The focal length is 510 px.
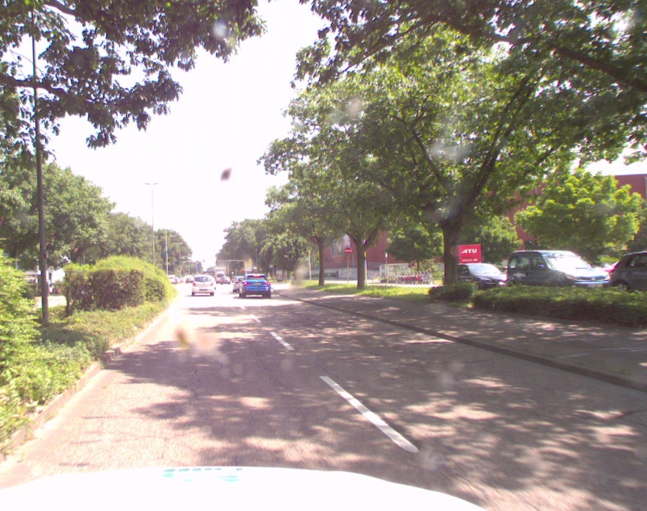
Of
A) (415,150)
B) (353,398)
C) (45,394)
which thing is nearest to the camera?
(45,394)

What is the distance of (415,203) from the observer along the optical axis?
22.0 m

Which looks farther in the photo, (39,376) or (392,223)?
(392,223)

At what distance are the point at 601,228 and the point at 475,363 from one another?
86.7 feet

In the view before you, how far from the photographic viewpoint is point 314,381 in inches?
286

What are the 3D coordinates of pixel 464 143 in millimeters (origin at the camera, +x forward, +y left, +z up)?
(17752, -4079, 3436)

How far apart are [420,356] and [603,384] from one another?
2.79 metres

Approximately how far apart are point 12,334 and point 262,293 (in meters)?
26.1

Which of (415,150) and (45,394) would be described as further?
(415,150)

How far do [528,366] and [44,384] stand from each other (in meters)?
7.16

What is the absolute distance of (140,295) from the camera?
17.4 m

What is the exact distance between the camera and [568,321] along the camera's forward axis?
528 inches

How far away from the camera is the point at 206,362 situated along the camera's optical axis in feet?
27.9

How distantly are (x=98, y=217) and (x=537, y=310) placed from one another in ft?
172

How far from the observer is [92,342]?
7.82 metres

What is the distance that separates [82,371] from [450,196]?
15516mm

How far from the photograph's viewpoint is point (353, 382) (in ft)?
24.2

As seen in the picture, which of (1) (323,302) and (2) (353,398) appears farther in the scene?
(1) (323,302)

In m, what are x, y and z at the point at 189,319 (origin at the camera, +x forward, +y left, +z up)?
(16.82, 4.60, -2.14)

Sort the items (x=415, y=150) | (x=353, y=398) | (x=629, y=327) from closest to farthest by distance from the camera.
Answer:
(x=353, y=398)
(x=629, y=327)
(x=415, y=150)

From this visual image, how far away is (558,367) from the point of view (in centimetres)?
878

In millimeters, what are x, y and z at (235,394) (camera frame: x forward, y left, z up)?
(6338, 1144, -1735)

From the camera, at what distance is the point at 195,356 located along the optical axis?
911 centimetres
